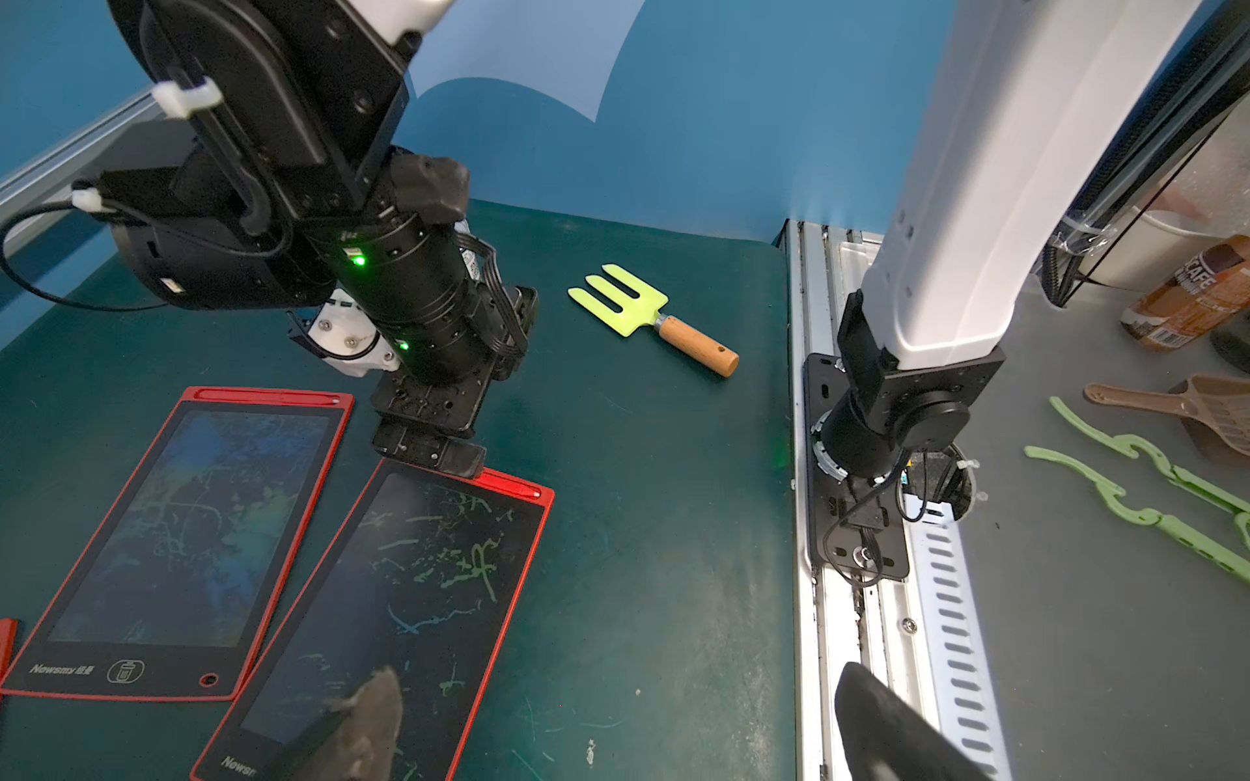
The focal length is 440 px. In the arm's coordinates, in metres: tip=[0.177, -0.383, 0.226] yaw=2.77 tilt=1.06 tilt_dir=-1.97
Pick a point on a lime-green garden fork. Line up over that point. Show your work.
Lime-green garden fork: pixel (629, 308)
Going straight down, the gripper lands at: (604, 714)
Error right in the picture ≈ 0.021 m
Error up in the picture ≈ 0.324 m
Picture right, in the arm's axes = (cos(yaw), sin(yaw)) = (cos(2.77), sin(2.77)) = (-0.932, 0.363)
Picture up, in the arm's axes = (-sin(yaw), cos(yaw)) = (-0.363, -0.932)
Move = error right × picture right + error up × picture up = 0.021 × (-0.932, 0.363) + 0.324 × (-0.363, -0.932) = (-0.137, -0.294) m
Goal = tip + move = (0.177, -0.383) + (-0.137, -0.294) = (0.040, -0.677) m
Distance to move = √((-0.137)² + (-0.294)²) = 0.324 m
Lined up before the move (within 0.02 m)? 0.324 ≥ 0.02, so no
